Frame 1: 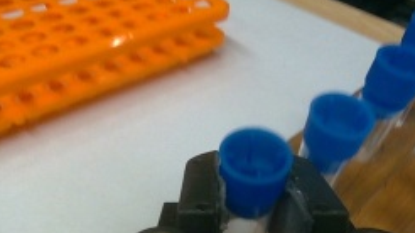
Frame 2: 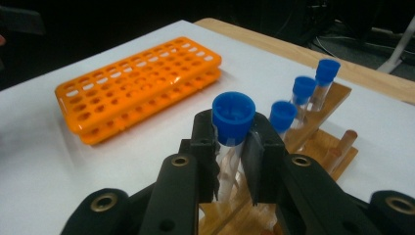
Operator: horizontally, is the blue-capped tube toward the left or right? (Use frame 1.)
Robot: right
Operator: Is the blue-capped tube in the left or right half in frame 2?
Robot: right
